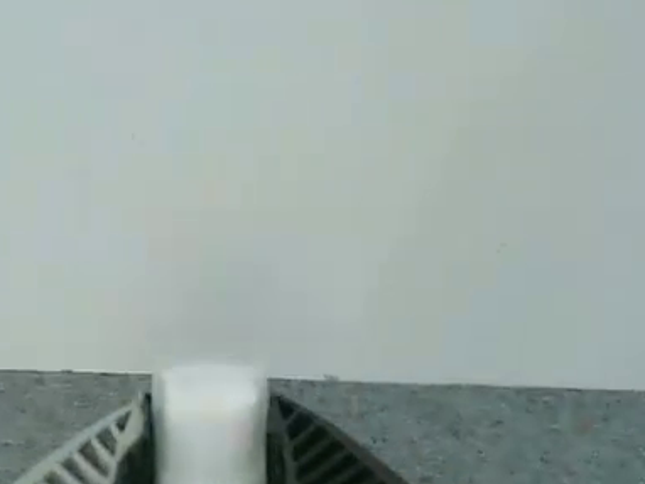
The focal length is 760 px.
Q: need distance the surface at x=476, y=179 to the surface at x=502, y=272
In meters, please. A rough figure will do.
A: The 3D distance between the surface at x=476, y=179 and the surface at x=502, y=272 comes to 0.08 m.
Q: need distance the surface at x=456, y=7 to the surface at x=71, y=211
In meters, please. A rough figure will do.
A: The 3D distance between the surface at x=456, y=7 and the surface at x=71, y=211 comes to 0.25 m.
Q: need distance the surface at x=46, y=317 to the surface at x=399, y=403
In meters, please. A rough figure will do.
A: The 3D distance between the surface at x=46, y=317 and the surface at x=399, y=403 comes to 0.24 m.
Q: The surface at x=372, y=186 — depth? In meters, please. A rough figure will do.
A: The camera sees the surface at x=372, y=186 at a depth of 0.48 m.
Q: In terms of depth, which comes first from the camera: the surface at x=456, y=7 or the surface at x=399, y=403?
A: In this photo, of the surface at x=456, y=7 and the surface at x=399, y=403, the one closer to the camera is the surface at x=456, y=7.
